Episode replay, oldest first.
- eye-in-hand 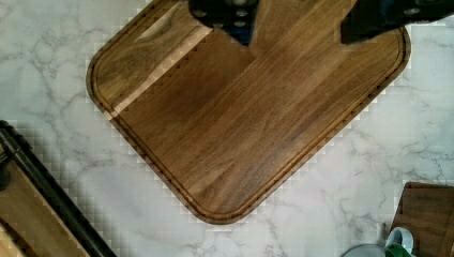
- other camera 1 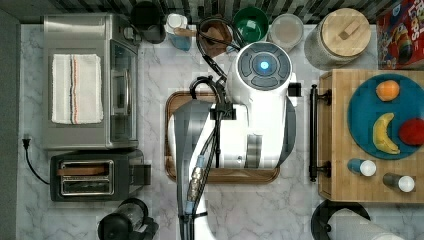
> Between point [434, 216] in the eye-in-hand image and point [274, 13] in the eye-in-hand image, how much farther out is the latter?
10.5 cm more distance.
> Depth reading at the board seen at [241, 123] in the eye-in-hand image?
I'd say 45.5 cm.
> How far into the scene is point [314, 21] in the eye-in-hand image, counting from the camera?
Depth: 46.7 cm.
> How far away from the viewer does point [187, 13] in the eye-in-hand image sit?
It's 48.1 cm away.
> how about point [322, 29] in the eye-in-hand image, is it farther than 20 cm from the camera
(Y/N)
Y
